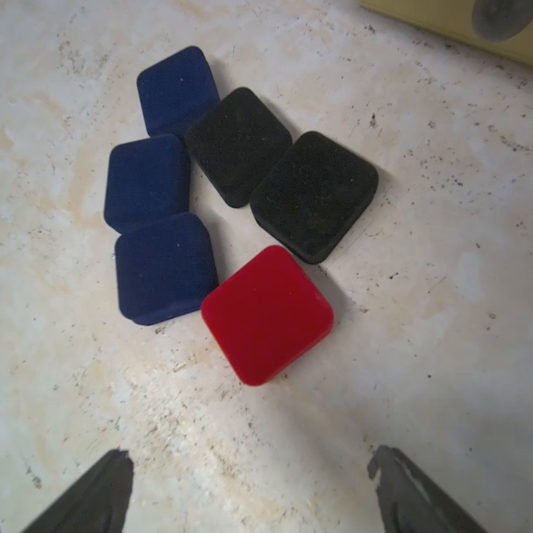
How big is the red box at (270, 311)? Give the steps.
Real size: about 5.6 cm
Opposite edges: (222, 349), (310, 280)
Size in pixels = sqrt((310 - 222)^2 + (349 - 280)^2) = 112 px
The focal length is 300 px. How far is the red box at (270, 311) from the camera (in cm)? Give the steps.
Depth = focal length * real size / size in pixels = 300 * 5.6 / 112 = 15.0 cm
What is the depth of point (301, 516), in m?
0.146
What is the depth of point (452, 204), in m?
0.163
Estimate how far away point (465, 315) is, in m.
0.149
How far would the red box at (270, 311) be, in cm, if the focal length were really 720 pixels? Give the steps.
Depth = focal length * real size / size in pixels = 720 * 5.6 / 112 = 36.0 cm
